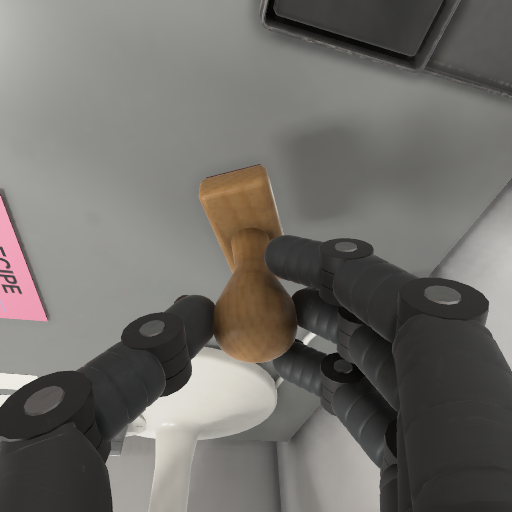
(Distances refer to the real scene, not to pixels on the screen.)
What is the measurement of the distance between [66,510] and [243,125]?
6.45 inches

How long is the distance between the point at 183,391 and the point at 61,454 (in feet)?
0.882

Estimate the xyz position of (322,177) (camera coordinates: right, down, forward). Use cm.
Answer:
(3.9, -4.5, 20.0)

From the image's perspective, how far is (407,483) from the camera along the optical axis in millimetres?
66

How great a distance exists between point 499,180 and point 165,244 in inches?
8.29

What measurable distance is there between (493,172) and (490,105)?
43 mm

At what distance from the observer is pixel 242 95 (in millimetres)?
167

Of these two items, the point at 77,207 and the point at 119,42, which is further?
the point at 77,207

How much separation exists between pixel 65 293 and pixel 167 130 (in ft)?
0.525

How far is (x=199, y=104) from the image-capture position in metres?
0.170

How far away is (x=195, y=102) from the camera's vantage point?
0.169 meters

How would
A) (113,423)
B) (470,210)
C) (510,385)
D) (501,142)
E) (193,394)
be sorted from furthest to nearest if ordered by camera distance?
1. (193,394)
2. (470,210)
3. (501,142)
4. (113,423)
5. (510,385)

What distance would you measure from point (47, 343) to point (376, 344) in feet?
1.010

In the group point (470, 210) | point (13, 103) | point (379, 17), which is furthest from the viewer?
point (470, 210)

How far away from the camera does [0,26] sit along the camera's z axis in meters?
0.145

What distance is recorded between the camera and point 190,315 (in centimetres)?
11.9

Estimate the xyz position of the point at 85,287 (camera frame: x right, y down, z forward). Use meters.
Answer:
(-0.127, 0.024, 0.259)

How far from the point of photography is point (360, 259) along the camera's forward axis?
97mm

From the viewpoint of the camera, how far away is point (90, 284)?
257 mm

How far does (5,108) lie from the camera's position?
0.168 metres

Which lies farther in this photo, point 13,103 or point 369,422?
point 13,103

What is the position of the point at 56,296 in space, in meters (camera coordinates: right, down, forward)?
(-0.153, 0.031, 0.265)

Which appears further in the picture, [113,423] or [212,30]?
[212,30]
